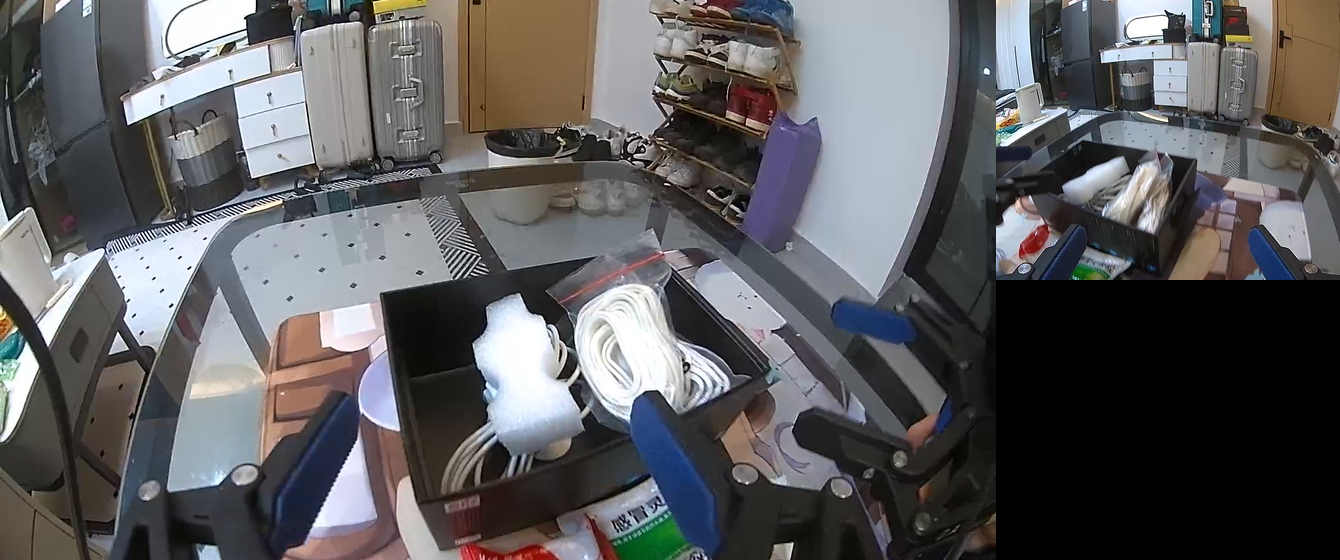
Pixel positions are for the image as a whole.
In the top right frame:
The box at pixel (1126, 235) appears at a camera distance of 0.143m.
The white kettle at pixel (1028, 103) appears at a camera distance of 0.937m.
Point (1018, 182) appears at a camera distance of 0.121m.
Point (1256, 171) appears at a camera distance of 0.347m.
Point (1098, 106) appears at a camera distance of 2.301m.
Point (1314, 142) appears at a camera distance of 1.461m.
